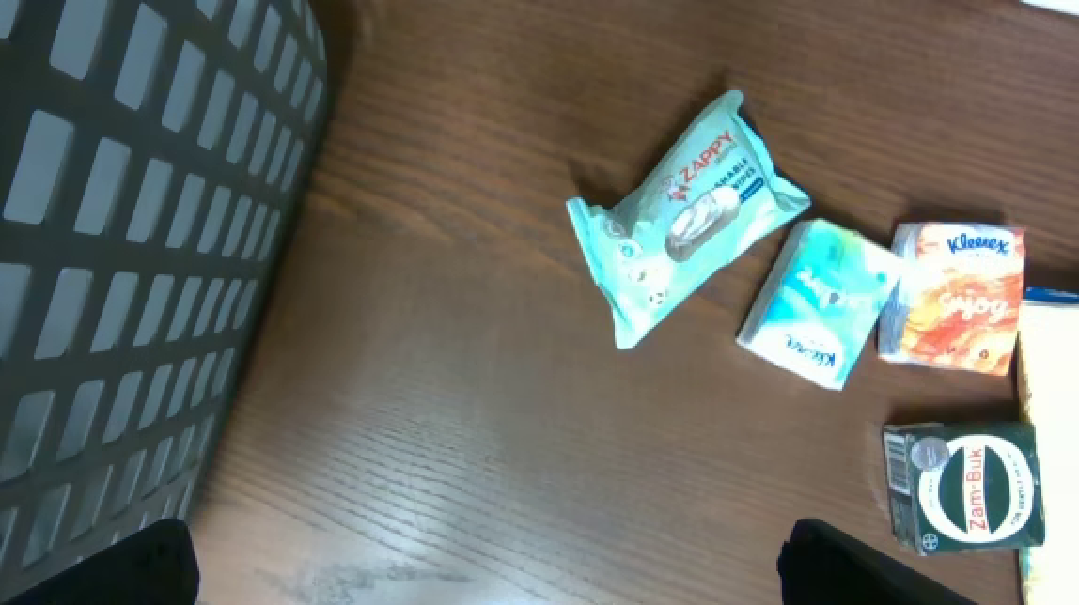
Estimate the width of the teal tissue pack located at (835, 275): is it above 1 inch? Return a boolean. true
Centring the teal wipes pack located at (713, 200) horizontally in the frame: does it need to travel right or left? left
